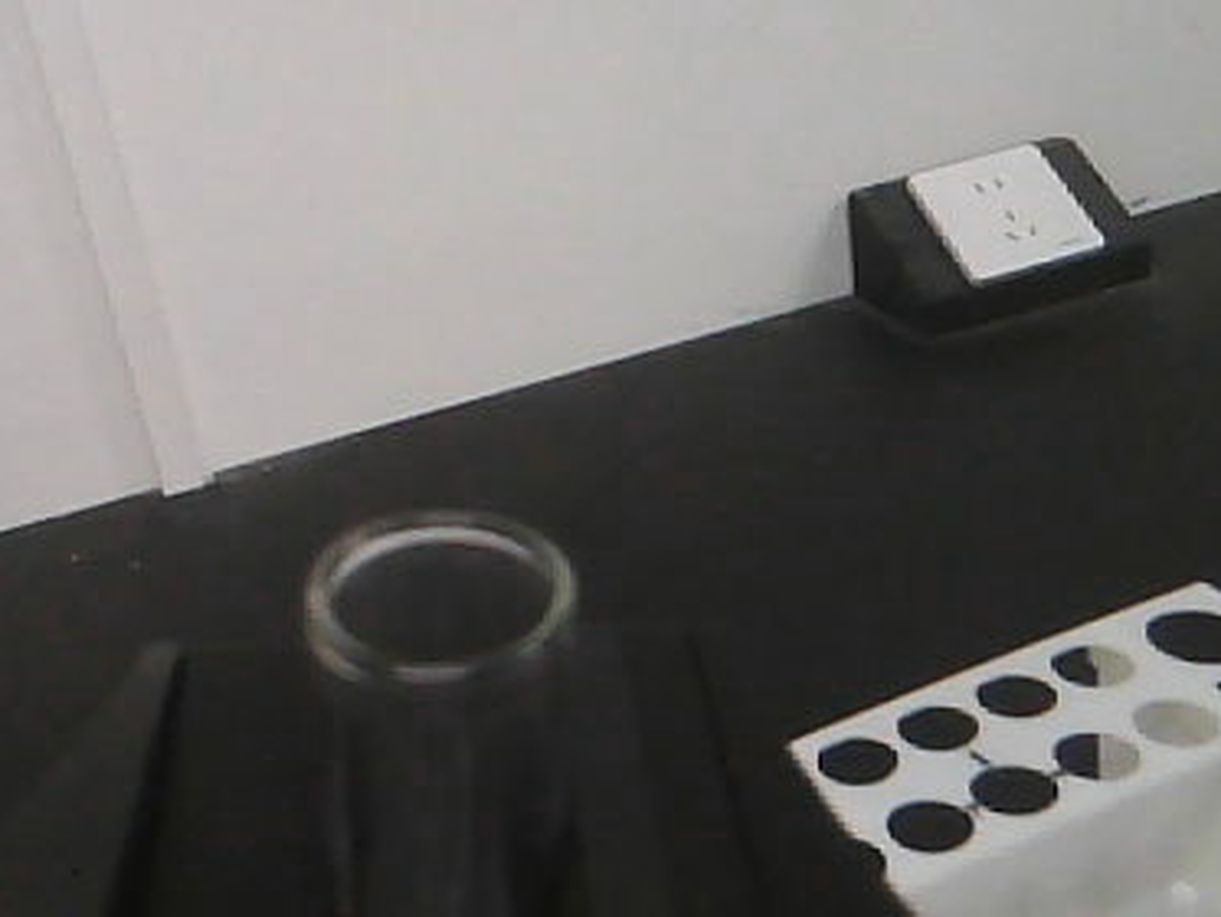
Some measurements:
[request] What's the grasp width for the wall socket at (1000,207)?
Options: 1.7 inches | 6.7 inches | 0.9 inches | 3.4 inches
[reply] 3.4 inches
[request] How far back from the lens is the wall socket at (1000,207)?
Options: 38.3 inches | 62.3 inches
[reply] 38.3 inches
